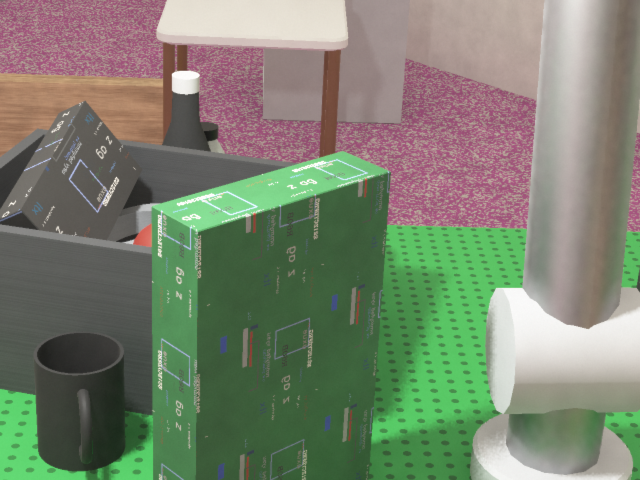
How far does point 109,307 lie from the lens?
1.264 m

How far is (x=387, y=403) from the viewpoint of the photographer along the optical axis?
134.1 centimetres

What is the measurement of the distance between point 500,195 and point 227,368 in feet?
8.348

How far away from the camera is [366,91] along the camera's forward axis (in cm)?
392.5

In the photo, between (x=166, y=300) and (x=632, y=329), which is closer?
(x=166, y=300)

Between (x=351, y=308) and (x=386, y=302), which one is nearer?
(x=351, y=308)

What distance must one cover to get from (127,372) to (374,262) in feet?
0.992

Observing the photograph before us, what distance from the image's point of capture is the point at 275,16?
128.50 inches

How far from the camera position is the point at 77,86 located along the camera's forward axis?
3384 mm

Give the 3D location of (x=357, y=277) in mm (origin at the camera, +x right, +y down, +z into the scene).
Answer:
(30, 30, 1109)

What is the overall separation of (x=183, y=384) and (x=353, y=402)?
183 millimetres

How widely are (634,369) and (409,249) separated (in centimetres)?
56.6

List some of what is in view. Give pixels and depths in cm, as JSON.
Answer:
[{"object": "mug", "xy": [80, 400], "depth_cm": 116.3}]

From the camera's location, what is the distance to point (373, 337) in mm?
1150

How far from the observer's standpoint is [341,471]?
1184mm

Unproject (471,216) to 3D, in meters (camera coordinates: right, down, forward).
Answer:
(0.374, -0.058, 3.388)

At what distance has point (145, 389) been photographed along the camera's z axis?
1.291 meters
